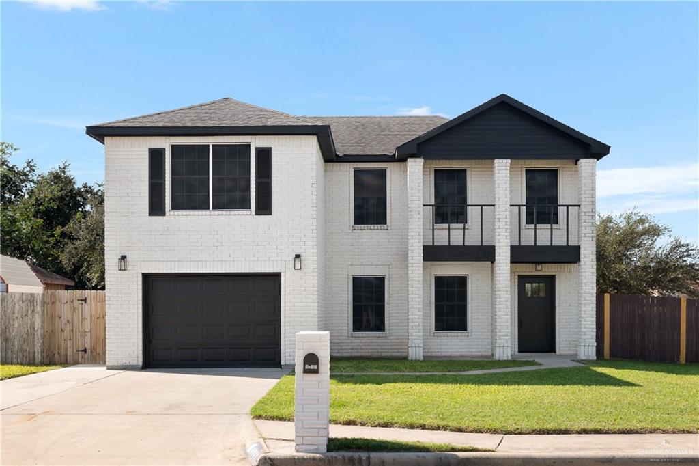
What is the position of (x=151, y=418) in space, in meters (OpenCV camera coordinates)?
(-2.92, 2.74, 9.75)

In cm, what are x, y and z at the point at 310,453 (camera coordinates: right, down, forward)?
(-44, 253, 757)

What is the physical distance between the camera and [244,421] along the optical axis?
30.7 ft

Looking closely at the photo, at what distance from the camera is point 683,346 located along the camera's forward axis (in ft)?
57.3

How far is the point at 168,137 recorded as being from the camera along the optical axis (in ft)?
51.4

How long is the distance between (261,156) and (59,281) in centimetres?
2519

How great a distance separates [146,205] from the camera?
617 inches

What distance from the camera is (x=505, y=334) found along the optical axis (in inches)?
682

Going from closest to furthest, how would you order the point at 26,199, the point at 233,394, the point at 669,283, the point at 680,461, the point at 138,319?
the point at 680,461 → the point at 233,394 → the point at 138,319 → the point at 669,283 → the point at 26,199

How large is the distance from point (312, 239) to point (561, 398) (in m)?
6.92

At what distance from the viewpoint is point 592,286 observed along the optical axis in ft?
57.3

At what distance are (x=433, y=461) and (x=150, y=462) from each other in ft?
10.5

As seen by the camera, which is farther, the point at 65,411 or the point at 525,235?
the point at 525,235

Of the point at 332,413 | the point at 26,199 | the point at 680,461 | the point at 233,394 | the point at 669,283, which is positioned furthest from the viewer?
the point at 26,199

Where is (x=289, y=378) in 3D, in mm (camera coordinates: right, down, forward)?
(-1237, 2983, 13508)

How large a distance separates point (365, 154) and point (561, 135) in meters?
5.24

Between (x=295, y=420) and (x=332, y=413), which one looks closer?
(x=295, y=420)

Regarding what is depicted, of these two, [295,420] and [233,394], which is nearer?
[295,420]

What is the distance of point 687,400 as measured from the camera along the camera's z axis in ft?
36.0

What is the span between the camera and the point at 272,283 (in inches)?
622

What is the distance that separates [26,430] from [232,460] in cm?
338

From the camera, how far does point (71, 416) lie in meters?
9.92

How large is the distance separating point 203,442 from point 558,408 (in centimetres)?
526
